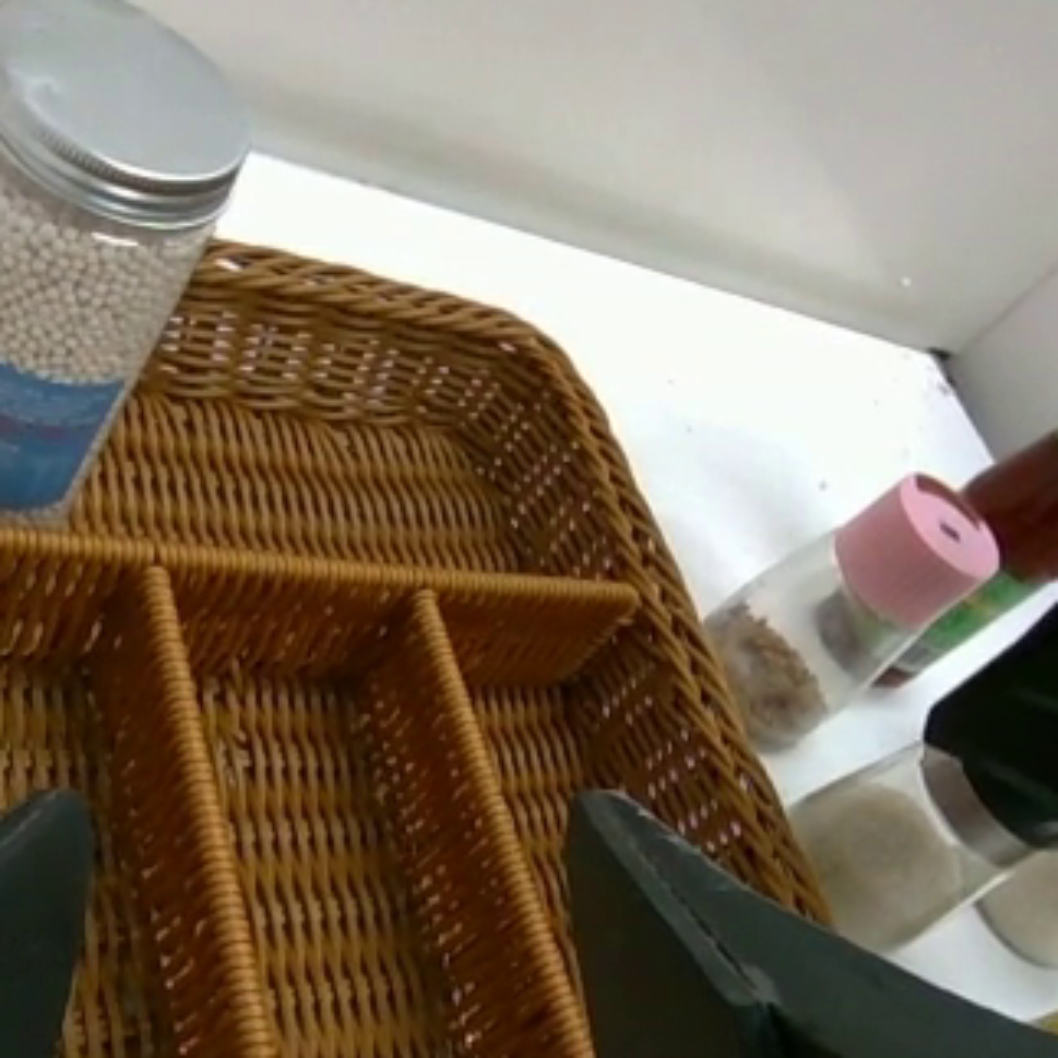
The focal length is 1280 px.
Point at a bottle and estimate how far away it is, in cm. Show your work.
Position in the image: (813, 630)
Endpoints: (804, 548), (890, 659)
Apparent span = √((890 - 804)² + (659 - 548)²) = 140 px
Actual span ≈ 5.1 cm
Depth = focal length · actual span / apparent span = 1280 · 5.1 / 140 = 46.6 cm
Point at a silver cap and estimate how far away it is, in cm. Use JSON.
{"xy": [93, 90], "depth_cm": 25.8}
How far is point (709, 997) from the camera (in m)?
0.087
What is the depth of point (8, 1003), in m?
0.122
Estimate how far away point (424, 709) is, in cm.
37.0
